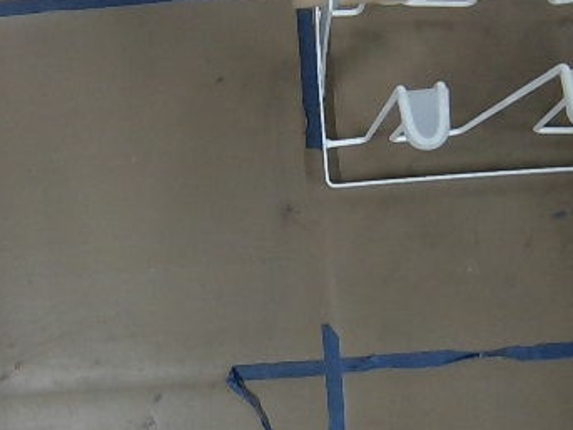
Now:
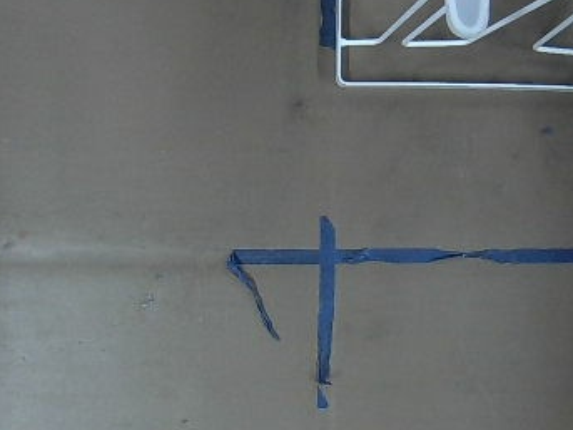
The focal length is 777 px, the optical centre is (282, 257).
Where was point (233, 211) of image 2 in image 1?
[229, 326]
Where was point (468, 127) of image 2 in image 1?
[472, 219]
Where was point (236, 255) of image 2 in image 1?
[236, 371]
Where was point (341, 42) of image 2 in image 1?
[327, 144]
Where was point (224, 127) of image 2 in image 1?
[214, 240]
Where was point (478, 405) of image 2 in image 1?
out of view
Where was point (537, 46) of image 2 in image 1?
[538, 127]
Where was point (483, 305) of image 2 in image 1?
[508, 408]
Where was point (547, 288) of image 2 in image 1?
out of view
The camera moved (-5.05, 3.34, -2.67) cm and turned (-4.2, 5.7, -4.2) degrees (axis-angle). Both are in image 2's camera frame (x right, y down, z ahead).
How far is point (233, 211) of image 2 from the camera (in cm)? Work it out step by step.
Match in image 1: (229, 326)
Lens distortion: small
Without the rotation = (229, 326) rotated by (4.2, -5.7, 4.2) degrees = (148, 262)
Shift in x = 148 − 233 = -85 px
Pixels from centre = 148 − 282 = -134 px
Depth = (focal length × move right − pixels from centre × move ahead) ÷ shift = (777 × (-5.05) − (-134) × (-2.67)) ÷ (-85) = (-3923.85 − 357.78) ÷ (-85) = -4281.63 ÷ (-85) = 50.4 cm
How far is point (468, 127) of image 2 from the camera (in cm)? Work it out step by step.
Match in image 1: (472, 219)
Lens distortion: small
Without the rotation = (472, 219) rotated by (4.2, -5.7, 4.2) degrees = (397, 174)
Shift in x = 397 − 468 = -71 px
Pixels from centre = 397 − 282 = 115 px
Depth = (focal length × move right − pixels from centre × move ahead) ÷ shift = (777 × (-5.05) − 115 × (-2.67)) ÷ (-71) = (-3923.85 − (-307.05)) ÷ (-71) = -3616.8 ÷ (-71) = 50.9 cm
